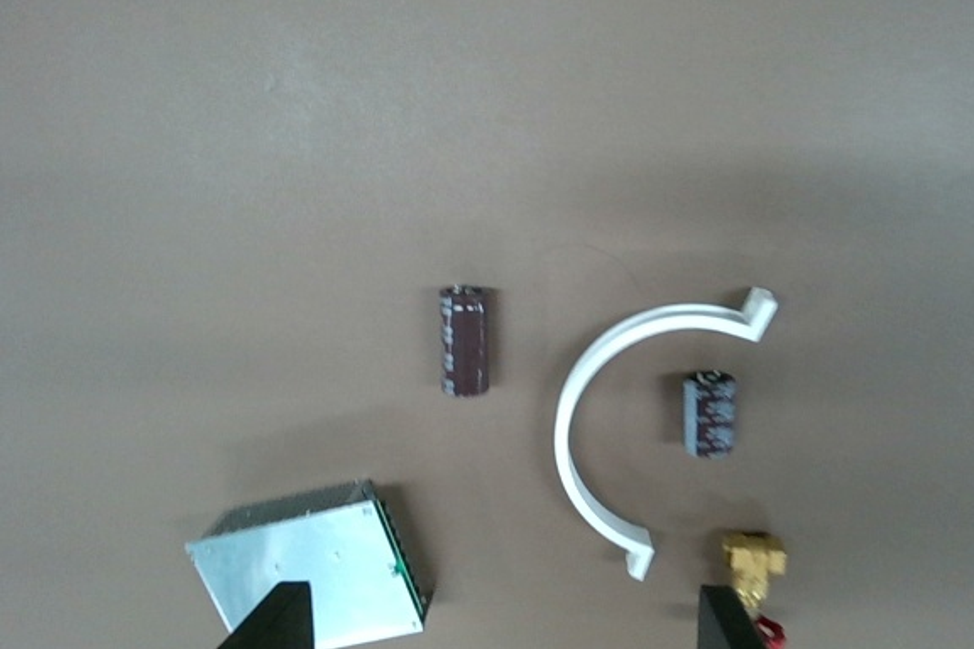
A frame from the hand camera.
1. If each object's y is its pixel distance from the top edge of the image, which is nearer zero, the white curved clip or the brown capacitor at (x=467, y=340)?
the brown capacitor
2. If a scanner swept across the photo starting from its left edge, which would it reach first, the dark capacitor at (x=714, y=413) or the white curved clip?
the white curved clip
3. To drag the dark capacitor at (x=714, y=413) away from the brown capacitor at (x=467, y=340), should I pull it rightward in the picture?
yes
4. If a grasp were aimed at the exact centre of this view, on which side of the gripper would the silver box at (x=313, y=567) be, right or left?
left
